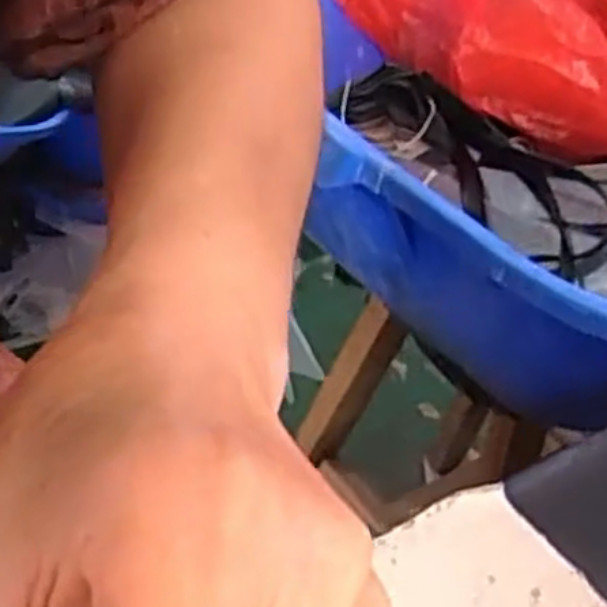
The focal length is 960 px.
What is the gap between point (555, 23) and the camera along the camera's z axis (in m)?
0.69

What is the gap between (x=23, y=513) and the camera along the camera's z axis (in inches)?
5.86

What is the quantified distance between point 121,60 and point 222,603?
0.21m

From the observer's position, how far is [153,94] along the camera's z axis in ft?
0.88

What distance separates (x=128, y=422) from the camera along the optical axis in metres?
0.14

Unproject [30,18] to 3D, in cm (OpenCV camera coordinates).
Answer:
(-8.2, -8.6, 28.1)

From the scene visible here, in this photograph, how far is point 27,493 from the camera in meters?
0.15

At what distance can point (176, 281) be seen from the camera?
20.0cm

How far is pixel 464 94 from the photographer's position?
81.9 centimetres

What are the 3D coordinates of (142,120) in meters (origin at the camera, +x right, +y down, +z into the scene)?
(-0.045, -0.051, 0.263)

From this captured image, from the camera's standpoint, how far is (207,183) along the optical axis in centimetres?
23.4

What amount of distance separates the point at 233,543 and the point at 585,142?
2.333 ft

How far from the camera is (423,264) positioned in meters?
0.57

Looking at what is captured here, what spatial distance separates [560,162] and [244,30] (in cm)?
53.2

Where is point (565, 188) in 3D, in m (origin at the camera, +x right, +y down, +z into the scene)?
(0.198, -0.088, 0.745)

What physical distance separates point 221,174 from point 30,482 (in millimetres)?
109
